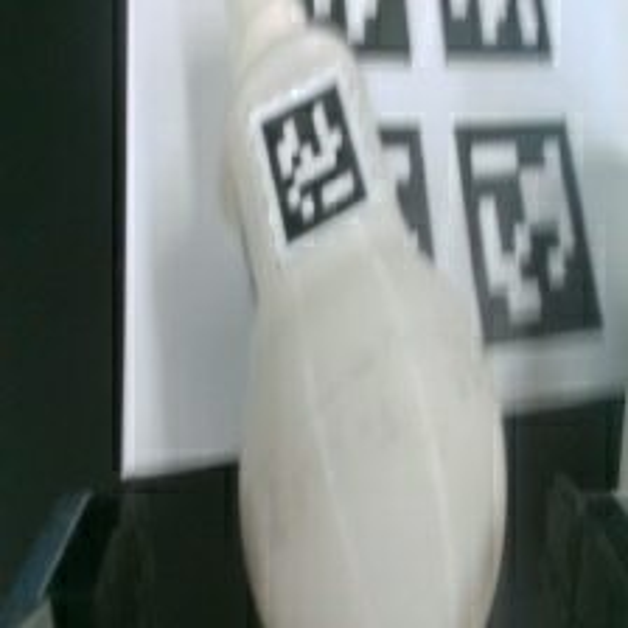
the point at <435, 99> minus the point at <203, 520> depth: 4.4 cm.
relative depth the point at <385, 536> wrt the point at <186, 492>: -4.4 cm.
